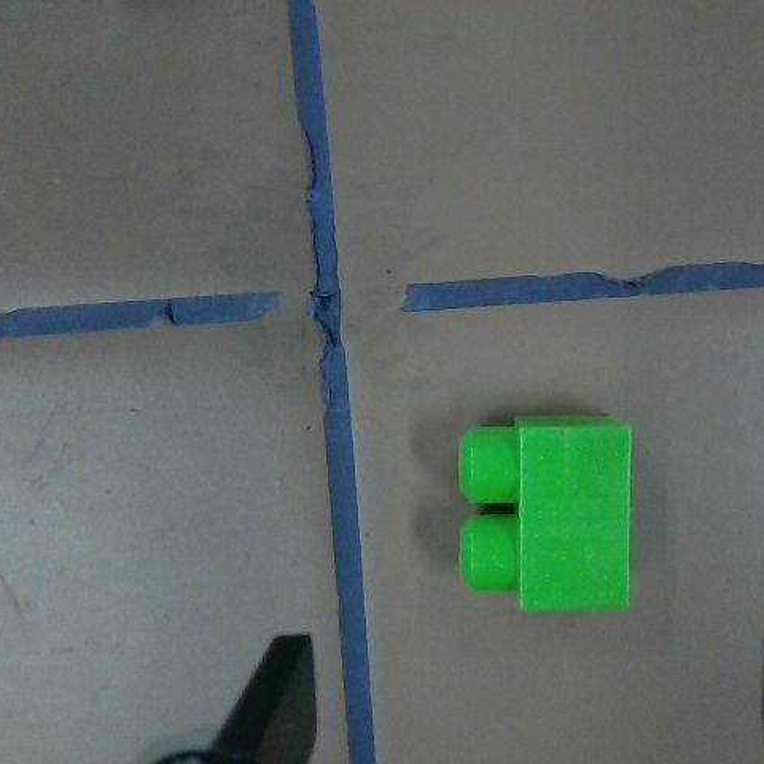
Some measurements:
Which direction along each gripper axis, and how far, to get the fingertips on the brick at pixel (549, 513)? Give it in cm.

That's 1.1 cm to the right, 0.5 cm up and 8.6 cm forward.

